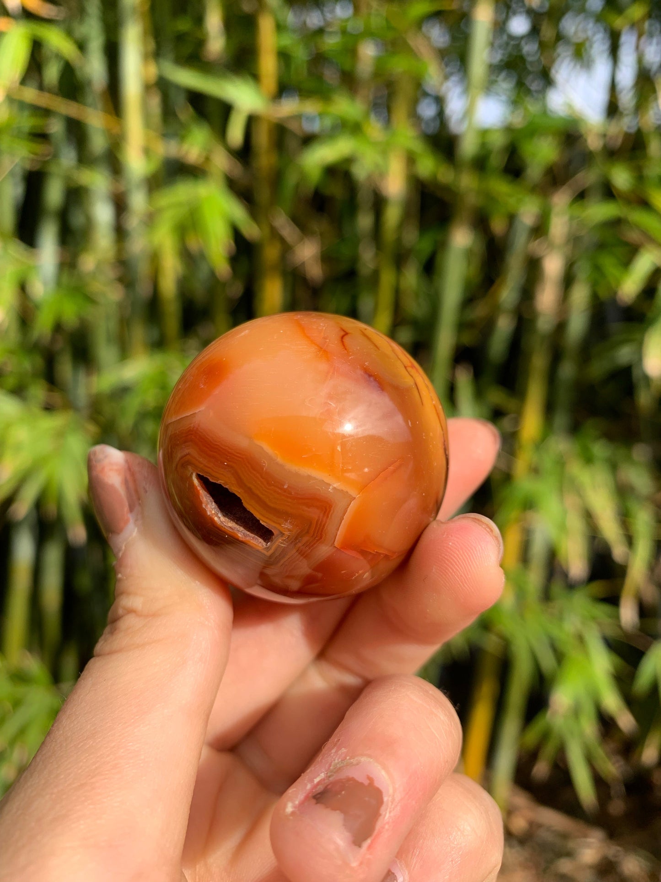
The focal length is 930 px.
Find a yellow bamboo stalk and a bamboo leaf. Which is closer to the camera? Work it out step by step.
Yellow bamboo stalk: at (392, 207), depth ≈ 169.2 cm
Bamboo leaf: at (217, 86), depth ≈ 146.6 cm
Comparison: 146.6 < 169.2
Closer to the camera: bamboo leaf
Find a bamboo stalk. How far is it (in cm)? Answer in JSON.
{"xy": [516, 525], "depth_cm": 173.2}
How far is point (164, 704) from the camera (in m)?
0.944
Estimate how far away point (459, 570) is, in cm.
99.4
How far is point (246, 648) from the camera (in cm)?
115.7
